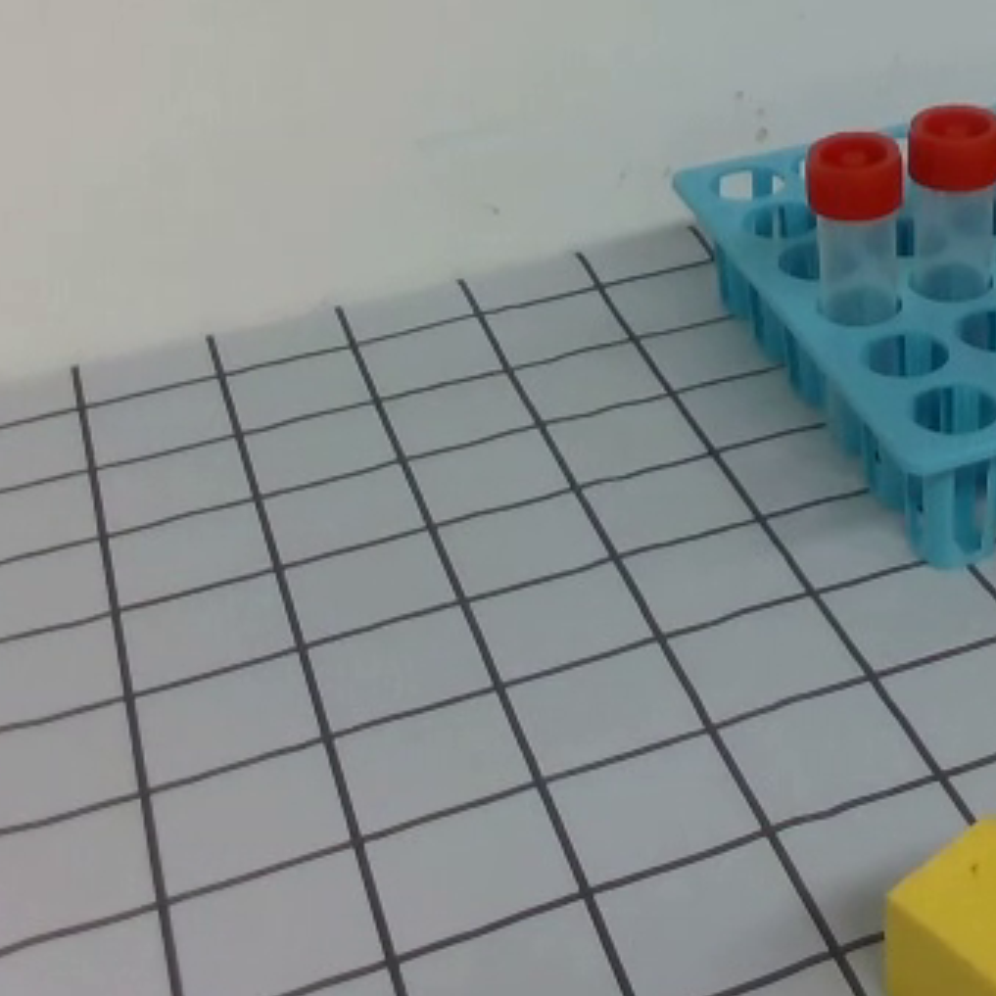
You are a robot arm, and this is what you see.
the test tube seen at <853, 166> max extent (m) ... 0.058
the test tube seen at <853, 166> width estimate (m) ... 0.023
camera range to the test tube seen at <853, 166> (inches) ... 21.3
